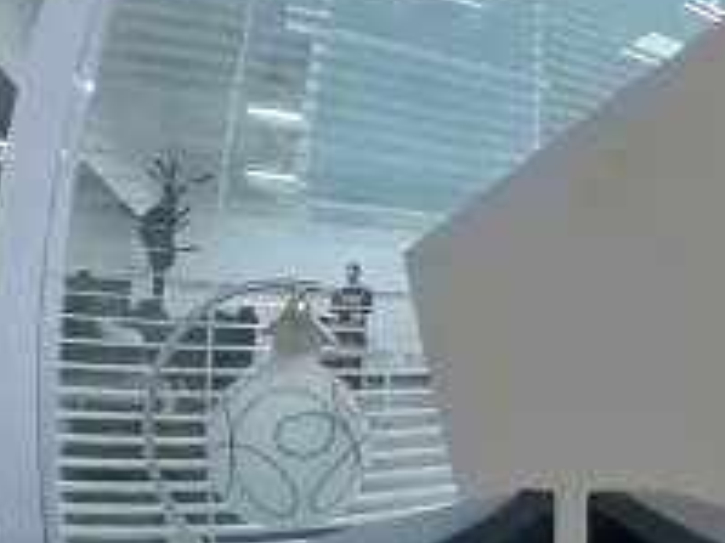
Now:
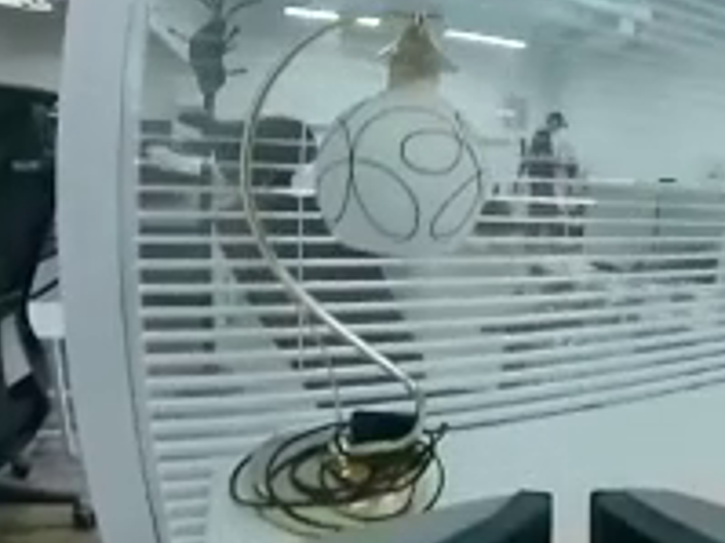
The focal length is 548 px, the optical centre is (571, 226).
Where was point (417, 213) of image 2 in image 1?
[295, 492]
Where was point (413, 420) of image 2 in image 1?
out of view
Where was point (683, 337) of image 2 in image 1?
hidden
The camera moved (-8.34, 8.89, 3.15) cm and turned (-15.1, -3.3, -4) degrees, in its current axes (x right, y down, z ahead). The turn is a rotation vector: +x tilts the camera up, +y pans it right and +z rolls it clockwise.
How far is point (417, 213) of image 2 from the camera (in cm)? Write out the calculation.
Same point in image 1: (295, 492)
Lens distortion: too large to triangulate
Estimated depth ~ 37.0 cm
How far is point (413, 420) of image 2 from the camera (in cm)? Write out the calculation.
Same point in image 1: out of view, so can't triangulate
Estimated depth ~ 47.3 cm
